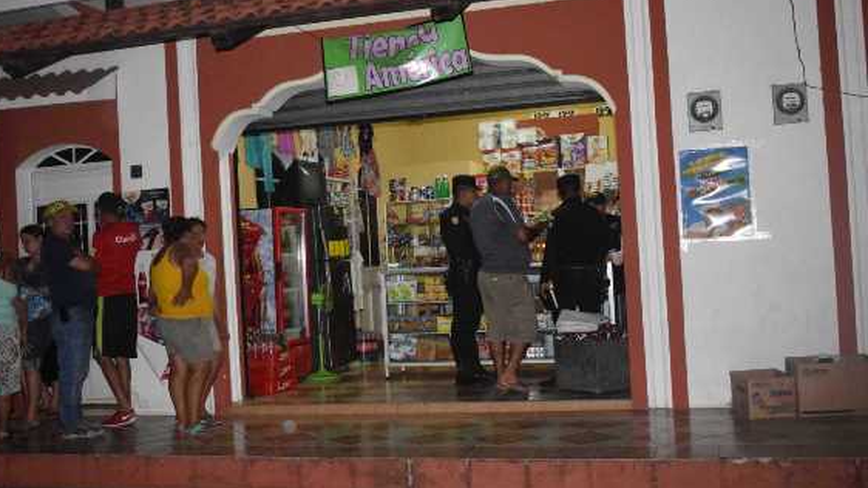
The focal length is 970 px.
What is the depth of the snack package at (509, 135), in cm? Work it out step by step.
Opposite edges: (507, 119), (508, 148)
Actual span ≈ 36.5 cm
Apparent span = √((508 − 507)² + (148 − 119)²) = 29 px
Depth = focal length × actual span ÷ apparent span = 970 × 36.5 ÷ 29 = 1220.9 cm
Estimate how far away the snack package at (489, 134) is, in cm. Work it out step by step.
Opposite edges: (488, 121), (488, 151)
Actual span ≈ 37.9 cm
Apparent span = 151 − 121 = 30 px
Depth = focal length × actual span ÷ apparent span = 970 × 37.9 ÷ 30 = 1225.4 cm
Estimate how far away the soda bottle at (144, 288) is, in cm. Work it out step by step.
Opposite edges: (143, 271), (143, 303)
Actual span ≈ 32.4 cm
Apparent span = 303 − 271 = 32 px
Depth = focal length × actual span ÷ apparent span = 970 × 32.4 ÷ 32 = 982.1 cm
